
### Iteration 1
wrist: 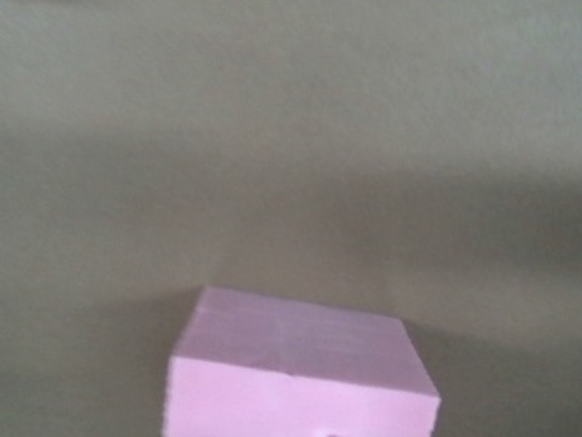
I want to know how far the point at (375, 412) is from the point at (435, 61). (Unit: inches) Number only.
4.0
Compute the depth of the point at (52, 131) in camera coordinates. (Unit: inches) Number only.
7.7
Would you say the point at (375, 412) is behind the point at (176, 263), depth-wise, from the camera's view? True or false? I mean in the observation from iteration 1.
False

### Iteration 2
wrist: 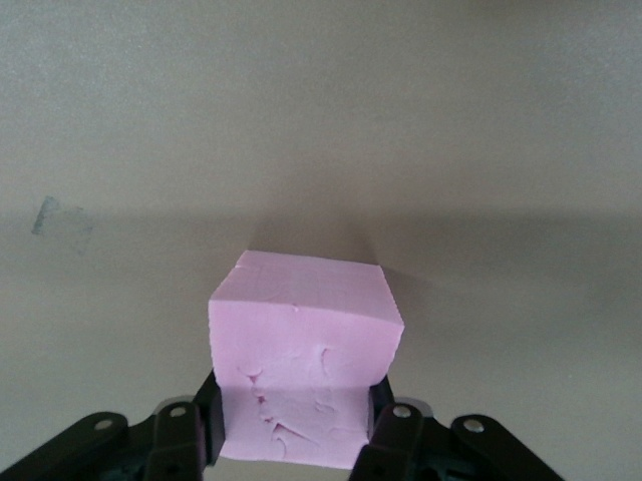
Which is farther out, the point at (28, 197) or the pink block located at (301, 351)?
point at (28, 197)

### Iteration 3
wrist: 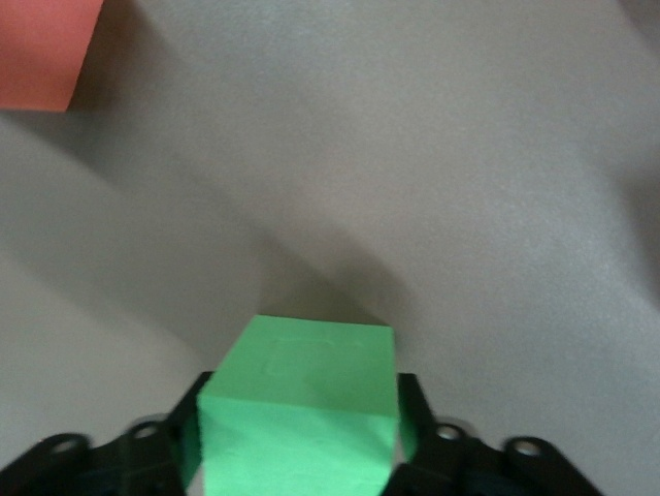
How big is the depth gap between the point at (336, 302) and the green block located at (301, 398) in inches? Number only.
2.1
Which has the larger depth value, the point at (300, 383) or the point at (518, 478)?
point at (300, 383)

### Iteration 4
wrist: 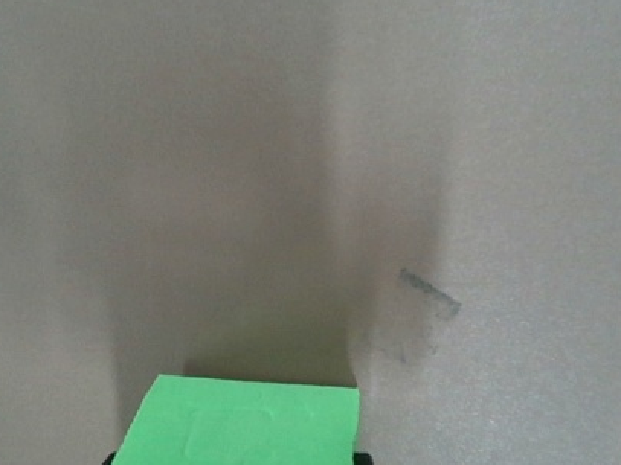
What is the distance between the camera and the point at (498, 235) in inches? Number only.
6.5
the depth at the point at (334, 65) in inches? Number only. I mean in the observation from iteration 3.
5.8
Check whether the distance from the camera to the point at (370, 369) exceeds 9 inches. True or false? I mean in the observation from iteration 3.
False
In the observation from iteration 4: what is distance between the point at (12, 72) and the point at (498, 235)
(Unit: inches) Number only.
5.7
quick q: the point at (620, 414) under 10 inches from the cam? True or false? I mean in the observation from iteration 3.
True
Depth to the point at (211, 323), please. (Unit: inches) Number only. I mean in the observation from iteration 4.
6.9
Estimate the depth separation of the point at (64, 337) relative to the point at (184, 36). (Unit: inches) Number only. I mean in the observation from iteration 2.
1.3
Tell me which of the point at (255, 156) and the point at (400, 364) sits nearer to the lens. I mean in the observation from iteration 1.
point at (400, 364)
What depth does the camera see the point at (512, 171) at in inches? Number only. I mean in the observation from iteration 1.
7.7
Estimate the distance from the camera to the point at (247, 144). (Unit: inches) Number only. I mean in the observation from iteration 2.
6.5
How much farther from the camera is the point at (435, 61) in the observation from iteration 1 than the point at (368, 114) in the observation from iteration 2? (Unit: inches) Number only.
1.1
